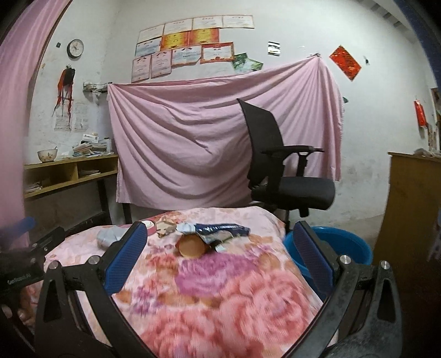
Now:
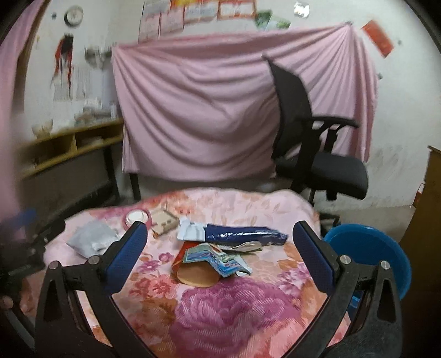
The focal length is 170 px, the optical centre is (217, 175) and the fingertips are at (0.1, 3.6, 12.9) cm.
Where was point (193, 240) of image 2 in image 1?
[188, 232]
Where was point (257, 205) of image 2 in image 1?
[231, 215]
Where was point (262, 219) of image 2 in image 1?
[234, 223]
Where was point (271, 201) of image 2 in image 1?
[241, 212]
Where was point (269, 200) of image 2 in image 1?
[240, 212]
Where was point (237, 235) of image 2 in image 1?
[215, 228]
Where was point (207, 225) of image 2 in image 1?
[196, 224]
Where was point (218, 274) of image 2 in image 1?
[205, 245]
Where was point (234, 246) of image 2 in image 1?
[214, 235]
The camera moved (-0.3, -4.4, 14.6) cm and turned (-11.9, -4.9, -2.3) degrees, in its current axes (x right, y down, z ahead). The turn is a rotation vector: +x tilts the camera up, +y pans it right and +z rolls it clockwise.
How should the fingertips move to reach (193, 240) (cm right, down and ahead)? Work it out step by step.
Match in image 1: (188, 232)
Lens distortion: small
With the camera's turn undone = (188, 232) rotated by (11.9, 4.9, 2.3) degrees = (202, 194)
Disparity in y = 194 − 240 = -46 px
Pixels from centre = 194 − 175 = 19 px
Depth = (focal length × move down − pixels from centre × move ahead) / disparity = (170 × (-4.4) − 19 × 14.6) / (-46) = (-748 − 277.4) / (-46) = -1025.4 / (-46) = 22.3 cm
Right of the camera ≈ -3.2 cm
Down from the camera ≈ 9.0 cm
From the fingertips = (right, down, depth) − fingertips = (-3.2, 9.0, 22.3) − (0.1, 3.6, 12.9) = (-3.3, 5.4, 9.4) cm
Would closing now pinch that exact spot? no
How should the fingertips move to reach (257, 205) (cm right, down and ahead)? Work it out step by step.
Match in image 1: (231, 215)
Lens distortion: small
With the camera's turn undone = (231, 215) rotated by (11.9, 4.9, 2.3) degrees = (244, 180)
Disparity in y = 180 − 205 = -25 px
Pixels from centre = 180 − 175 = 5 px
Depth = (focal length × move down − pixels from centre × move ahead) / disparity = (170 × (-4.4) − 5 × 14.6) / (-25) = (-748 − 73) / (-25) = -821 / (-25) = 32.8 cm
Right of the camera ≈ 8.1 cm
Down from the camera ≈ 6.0 cm
From the fingertips = (right, down, depth) − fingertips = (8.1, 6.0, 32.8) − (0.1, 3.6, 12.9) = (8.0, 2.4, 19.9) cm
Would closing now pinch that exact spot? no
